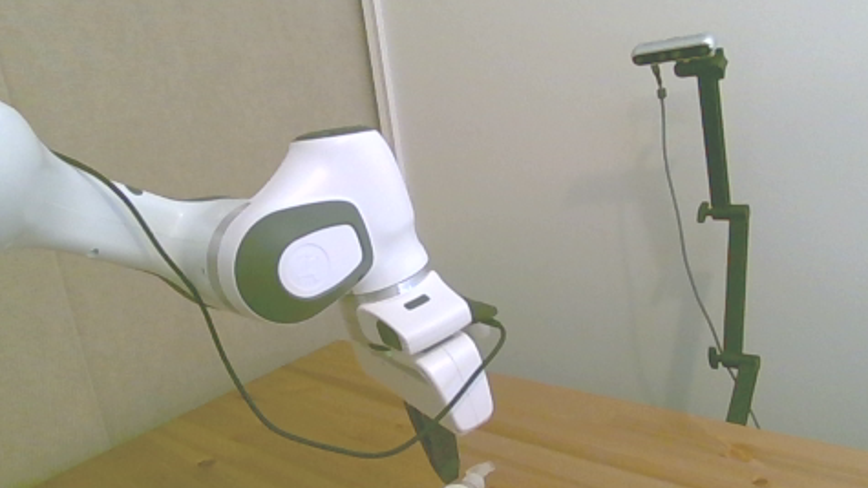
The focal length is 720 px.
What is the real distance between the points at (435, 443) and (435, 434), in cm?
1.0
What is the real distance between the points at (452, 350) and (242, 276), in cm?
17.2
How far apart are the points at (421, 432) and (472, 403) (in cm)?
12.7
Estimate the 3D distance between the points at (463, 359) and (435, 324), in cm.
3.6
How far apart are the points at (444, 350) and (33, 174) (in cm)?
30.7
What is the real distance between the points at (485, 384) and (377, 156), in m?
0.202
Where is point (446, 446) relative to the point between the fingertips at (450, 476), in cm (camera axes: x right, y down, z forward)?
-0.4, -3.5, -2.4
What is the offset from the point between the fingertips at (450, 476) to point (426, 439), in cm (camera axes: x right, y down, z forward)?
-2.2, -4.0, -2.0
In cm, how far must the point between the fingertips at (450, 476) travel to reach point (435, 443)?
5.5
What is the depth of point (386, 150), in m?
0.581
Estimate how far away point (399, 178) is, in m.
0.589
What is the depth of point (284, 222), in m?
0.514
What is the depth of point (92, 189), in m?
0.532
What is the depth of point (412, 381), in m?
0.623
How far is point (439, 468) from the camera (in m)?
0.682
